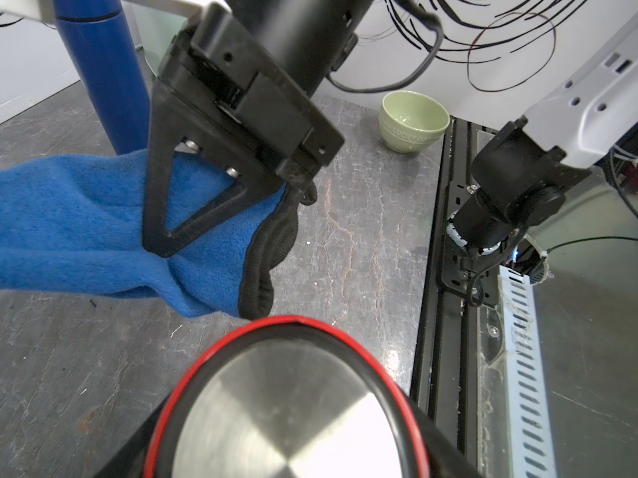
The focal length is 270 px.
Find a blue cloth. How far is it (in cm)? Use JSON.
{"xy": [38, 226], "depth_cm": 10.9}
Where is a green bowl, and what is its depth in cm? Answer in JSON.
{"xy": [412, 116], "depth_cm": 50.0}
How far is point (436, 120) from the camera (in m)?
0.48
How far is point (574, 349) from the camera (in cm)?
31.3
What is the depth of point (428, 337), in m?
0.31
